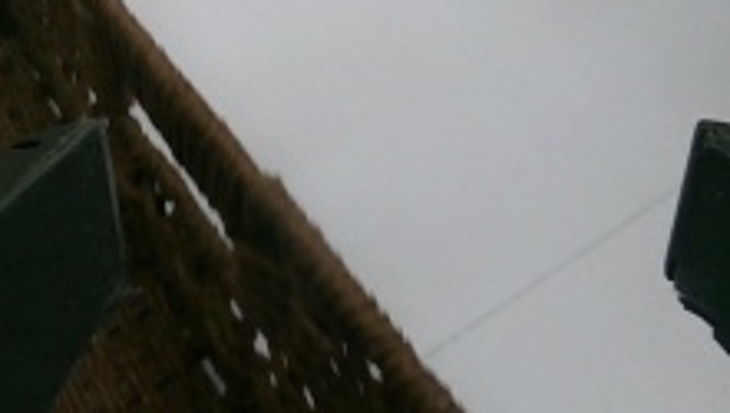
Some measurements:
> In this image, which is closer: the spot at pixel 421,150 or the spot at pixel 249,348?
The spot at pixel 249,348 sits closer.
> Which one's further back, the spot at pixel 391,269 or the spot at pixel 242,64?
The spot at pixel 242,64 is further.
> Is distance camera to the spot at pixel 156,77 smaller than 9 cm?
No.
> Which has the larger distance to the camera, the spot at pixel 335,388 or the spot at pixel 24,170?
I think the spot at pixel 335,388.
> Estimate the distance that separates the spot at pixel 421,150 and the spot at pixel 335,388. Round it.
Close to 18 cm.
